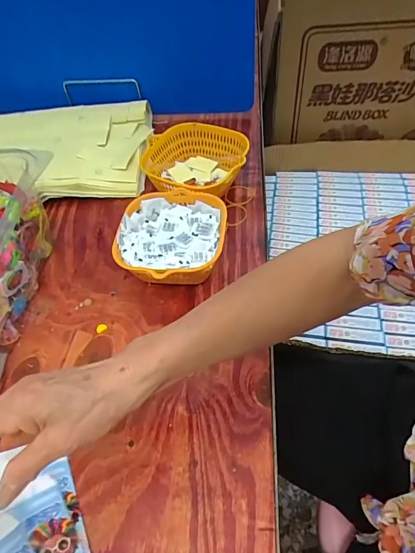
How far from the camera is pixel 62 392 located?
0.269m

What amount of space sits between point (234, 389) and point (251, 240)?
0.725 ft

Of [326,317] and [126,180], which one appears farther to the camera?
[126,180]

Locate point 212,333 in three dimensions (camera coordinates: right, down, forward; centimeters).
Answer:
(0.4, 4.6, 29.7)

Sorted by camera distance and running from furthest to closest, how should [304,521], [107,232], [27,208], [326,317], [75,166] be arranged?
[304,521], [75,166], [107,232], [27,208], [326,317]

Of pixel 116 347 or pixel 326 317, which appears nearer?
pixel 326 317

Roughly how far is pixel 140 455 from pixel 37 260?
0.300 meters

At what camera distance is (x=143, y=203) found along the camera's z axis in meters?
0.509

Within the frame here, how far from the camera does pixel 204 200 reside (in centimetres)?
50.5

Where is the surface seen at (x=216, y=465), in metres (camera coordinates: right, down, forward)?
(0.009, 0.184, 0.360)

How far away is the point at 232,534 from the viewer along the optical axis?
1.073ft

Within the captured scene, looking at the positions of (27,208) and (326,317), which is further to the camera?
(27,208)

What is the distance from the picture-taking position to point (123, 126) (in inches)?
25.62

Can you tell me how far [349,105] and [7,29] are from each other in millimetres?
654

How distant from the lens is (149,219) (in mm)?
511

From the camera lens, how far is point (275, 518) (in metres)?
0.330

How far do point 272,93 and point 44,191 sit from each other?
1.793 ft

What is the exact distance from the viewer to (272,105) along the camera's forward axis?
878 mm

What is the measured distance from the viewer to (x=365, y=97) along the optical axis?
75.6 cm

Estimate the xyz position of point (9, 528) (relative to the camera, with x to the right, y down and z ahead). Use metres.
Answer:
(-0.156, 0.199, 0.292)

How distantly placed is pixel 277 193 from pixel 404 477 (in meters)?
0.568

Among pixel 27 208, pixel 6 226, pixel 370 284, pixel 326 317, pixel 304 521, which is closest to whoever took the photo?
pixel 370 284

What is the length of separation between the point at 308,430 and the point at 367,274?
0.396 m
